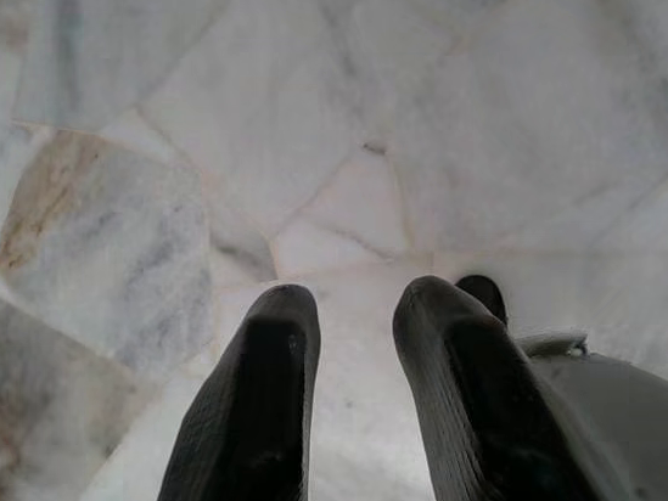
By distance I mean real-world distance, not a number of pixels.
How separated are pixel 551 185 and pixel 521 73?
0.507ft

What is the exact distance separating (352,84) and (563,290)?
0.403 meters

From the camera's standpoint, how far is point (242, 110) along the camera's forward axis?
75.5cm

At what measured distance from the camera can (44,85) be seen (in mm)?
855

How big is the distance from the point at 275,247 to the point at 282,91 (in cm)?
23.3

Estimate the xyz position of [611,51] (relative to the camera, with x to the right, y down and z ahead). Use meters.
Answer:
(0.354, -0.254, 0.642)

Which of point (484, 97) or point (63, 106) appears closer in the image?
point (484, 97)

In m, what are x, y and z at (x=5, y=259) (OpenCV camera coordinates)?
(-0.575, 0.016, 0.845)

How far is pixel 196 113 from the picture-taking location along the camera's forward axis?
774 millimetres

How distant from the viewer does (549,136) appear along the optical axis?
0.650 meters

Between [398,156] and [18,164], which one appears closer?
[398,156]

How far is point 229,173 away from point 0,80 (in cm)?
49.4

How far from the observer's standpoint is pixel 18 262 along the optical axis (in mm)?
838

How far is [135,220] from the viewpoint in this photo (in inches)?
31.01

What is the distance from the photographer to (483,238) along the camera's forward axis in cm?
65.8

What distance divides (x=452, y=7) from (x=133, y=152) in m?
0.529

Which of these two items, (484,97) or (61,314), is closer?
(484,97)

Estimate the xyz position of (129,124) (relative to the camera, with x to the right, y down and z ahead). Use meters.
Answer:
(-0.333, -0.205, 0.803)

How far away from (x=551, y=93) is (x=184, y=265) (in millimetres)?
575

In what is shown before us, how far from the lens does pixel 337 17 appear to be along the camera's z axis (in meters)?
0.728

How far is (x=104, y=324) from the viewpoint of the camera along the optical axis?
0.792 m
